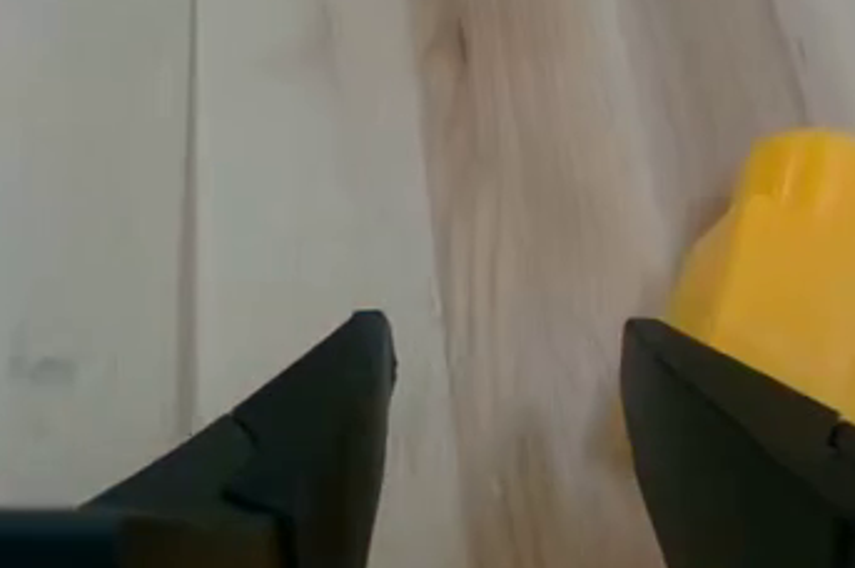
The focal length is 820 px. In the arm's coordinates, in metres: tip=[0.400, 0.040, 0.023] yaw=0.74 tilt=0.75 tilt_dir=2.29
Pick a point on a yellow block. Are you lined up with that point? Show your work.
Yellow block: pixel (806, 297)
Going straight down, the gripper lands at: (489, 393)
Error right in the picture ≈ 0.043 m
Error up in the picture ≈ 0.008 m
Picture right, in the arm's axes = (cos(yaw), sin(yaw)) = (cos(0.74), sin(0.74)) = (0.738, 0.674)
Picture up, in the arm's axes = (-sin(yaw), cos(yaw)) = (-0.674, 0.738)
Move = error right × picture right + error up × picture up = 0.043 × (0.738, 0.674) + 0.008 × (-0.674, 0.738) = (0.026, 0.035) m
Target = tip + move = (0.400, 0.040) + (0.026, 0.035) = (0.426, 0.075) m
Distance to move = √(0.026² + 0.035²) = 0.044 m
Lined up (within 0.02 m)? 0.044 ≥ 0.02, so no
